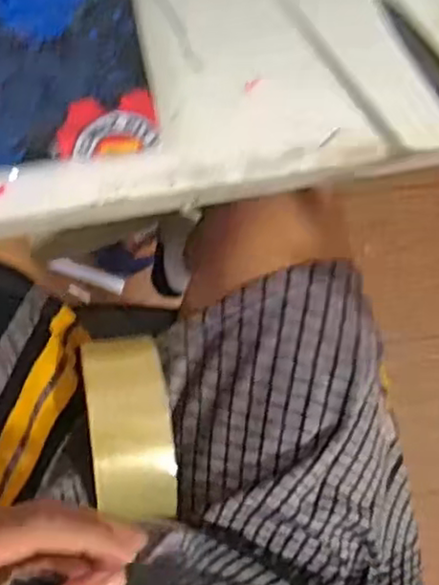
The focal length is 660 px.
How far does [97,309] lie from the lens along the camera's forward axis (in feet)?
4.187

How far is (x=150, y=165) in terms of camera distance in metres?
0.358

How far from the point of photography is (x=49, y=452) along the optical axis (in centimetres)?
40.3

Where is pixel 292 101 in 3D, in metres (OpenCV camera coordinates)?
(0.039, -0.107, 0.385)

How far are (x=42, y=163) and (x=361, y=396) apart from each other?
0.252m

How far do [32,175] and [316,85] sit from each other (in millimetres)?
167

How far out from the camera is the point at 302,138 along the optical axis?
384mm

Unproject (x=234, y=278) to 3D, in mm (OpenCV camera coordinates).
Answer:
(10, -10, 500)

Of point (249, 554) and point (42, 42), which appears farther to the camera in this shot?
point (249, 554)

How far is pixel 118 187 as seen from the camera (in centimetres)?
36.0

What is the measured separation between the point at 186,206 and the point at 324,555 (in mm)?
234

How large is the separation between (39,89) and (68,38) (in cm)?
3.3

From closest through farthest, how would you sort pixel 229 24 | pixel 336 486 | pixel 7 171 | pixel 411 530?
pixel 7 171
pixel 229 24
pixel 336 486
pixel 411 530

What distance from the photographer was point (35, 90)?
0.334 m

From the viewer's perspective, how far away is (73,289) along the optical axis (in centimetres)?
123.3

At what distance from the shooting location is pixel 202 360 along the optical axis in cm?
46.6

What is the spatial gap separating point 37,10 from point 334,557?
36.0cm

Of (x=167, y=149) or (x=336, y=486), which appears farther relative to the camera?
(x=336, y=486)

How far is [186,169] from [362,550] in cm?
26.0

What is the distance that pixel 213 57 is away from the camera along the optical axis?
1.228 feet

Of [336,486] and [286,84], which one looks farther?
[336,486]

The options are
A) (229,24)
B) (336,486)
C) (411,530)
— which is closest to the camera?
(229,24)

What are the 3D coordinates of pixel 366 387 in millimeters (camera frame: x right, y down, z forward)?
(95, 63, 455)
